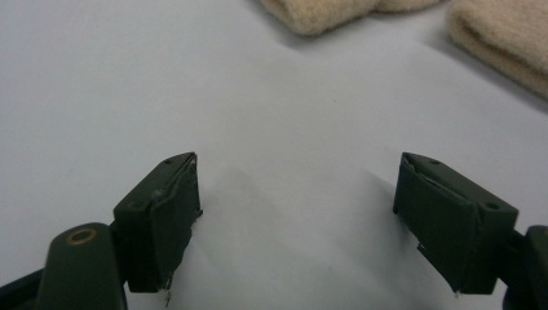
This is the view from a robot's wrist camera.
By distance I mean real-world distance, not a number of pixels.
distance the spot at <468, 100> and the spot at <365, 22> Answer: Roughly 6.8 cm.
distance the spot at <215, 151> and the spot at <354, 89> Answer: Roughly 7.1 cm.
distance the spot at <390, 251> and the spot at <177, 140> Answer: Roughly 9.3 cm.
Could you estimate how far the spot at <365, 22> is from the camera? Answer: Roughly 15.6 cm.
